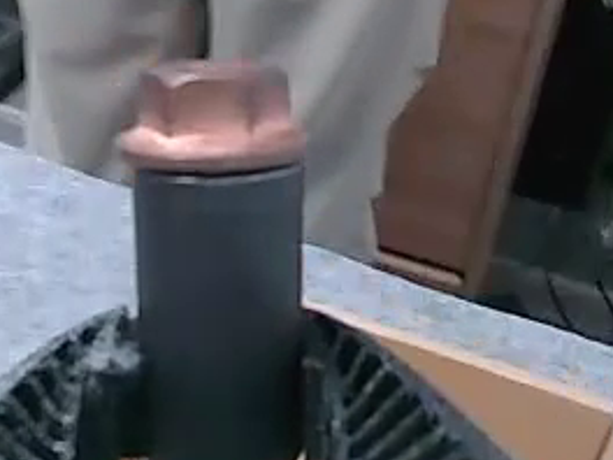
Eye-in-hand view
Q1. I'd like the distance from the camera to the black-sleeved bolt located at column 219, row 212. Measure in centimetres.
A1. I'd say 11 cm.

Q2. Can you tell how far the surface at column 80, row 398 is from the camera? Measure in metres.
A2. It's about 0.11 m away.

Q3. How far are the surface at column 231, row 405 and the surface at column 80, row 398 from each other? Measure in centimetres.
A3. Just about 2 cm.

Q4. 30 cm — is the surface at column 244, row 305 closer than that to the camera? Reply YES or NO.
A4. YES

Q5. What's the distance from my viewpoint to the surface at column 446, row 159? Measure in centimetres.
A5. I'd say 120 cm.

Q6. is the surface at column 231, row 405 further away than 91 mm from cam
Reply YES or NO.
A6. YES

